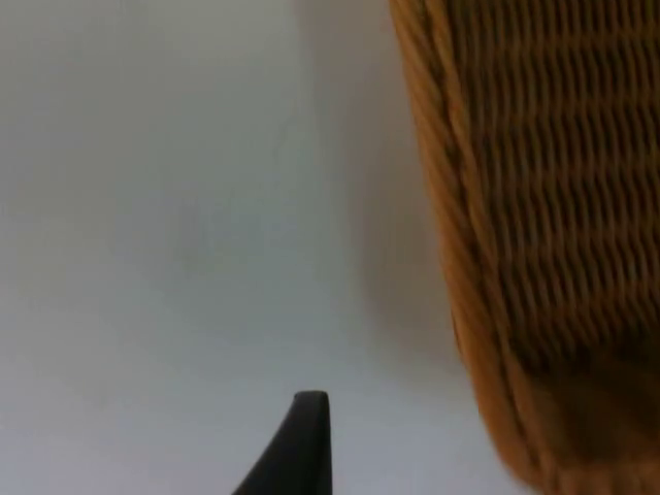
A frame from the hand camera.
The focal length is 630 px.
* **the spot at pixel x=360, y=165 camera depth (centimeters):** 25.3
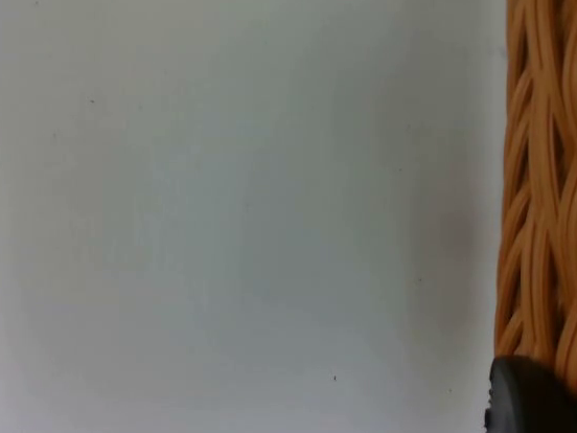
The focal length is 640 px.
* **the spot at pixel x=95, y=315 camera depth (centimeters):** 26.9
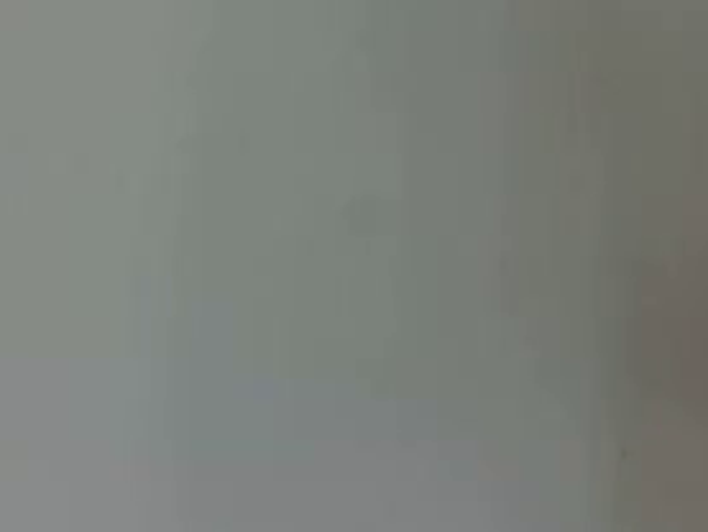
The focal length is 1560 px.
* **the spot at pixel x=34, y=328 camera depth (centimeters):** 28.0
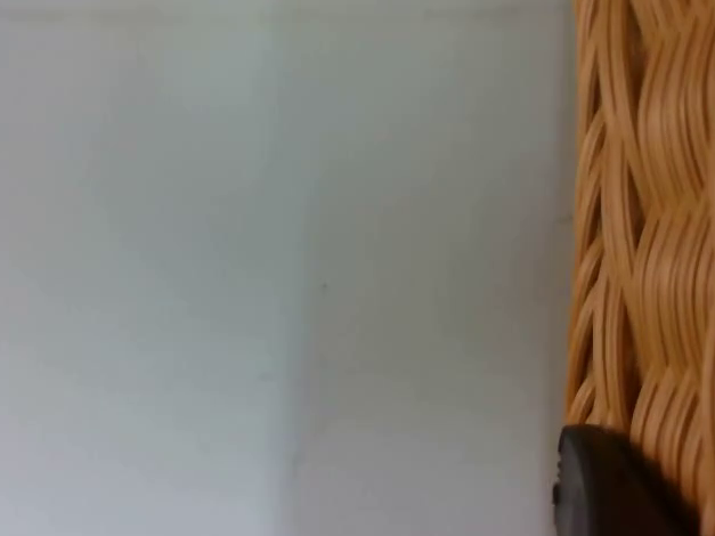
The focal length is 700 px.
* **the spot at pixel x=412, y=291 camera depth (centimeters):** 19.6
